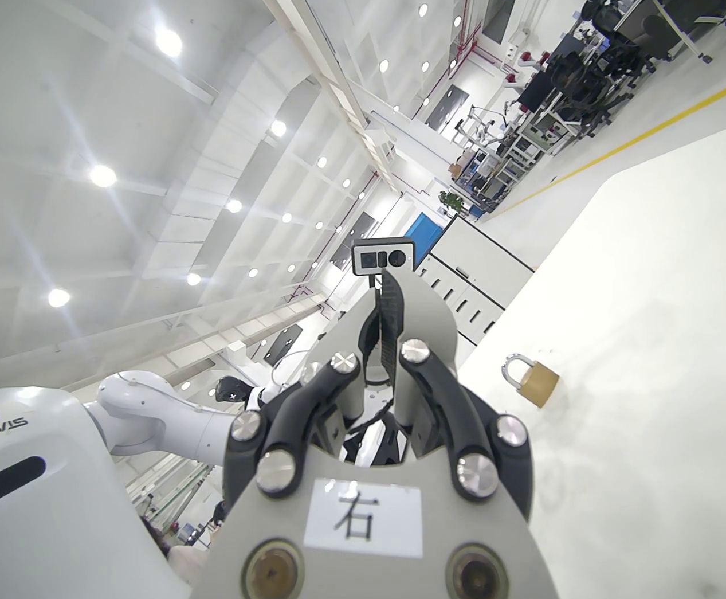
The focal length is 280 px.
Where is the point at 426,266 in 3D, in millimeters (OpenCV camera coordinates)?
(536, -290, 2260)

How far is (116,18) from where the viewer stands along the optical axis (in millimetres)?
1880

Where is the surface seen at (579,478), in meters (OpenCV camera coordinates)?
(0.185, 0.153, 0.224)

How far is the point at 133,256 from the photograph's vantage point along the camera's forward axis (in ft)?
12.373

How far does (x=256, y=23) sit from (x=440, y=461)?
4.787 meters

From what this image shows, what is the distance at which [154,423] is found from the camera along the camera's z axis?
50.7 cm

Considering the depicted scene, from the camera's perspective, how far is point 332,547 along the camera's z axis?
55 mm

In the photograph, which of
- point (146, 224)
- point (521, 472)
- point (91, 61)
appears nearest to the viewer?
point (521, 472)

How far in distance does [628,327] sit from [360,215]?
7390mm

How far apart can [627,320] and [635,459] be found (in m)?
0.149

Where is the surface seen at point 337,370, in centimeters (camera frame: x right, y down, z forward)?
(-0.8, 2.3, 9.3)

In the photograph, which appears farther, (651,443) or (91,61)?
(91,61)

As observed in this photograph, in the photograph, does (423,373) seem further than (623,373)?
No

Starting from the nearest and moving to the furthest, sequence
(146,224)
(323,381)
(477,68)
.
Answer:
(323,381)
(146,224)
(477,68)

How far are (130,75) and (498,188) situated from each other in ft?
20.831

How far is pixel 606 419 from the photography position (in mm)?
232

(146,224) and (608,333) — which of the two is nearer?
(608,333)

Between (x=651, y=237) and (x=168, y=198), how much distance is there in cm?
448.6

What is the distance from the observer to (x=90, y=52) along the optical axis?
1.954m

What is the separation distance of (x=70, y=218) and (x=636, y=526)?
4.335 meters

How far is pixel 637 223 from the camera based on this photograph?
344 millimetres

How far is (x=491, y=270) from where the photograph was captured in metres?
2.167

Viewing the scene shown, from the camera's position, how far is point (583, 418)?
255mm
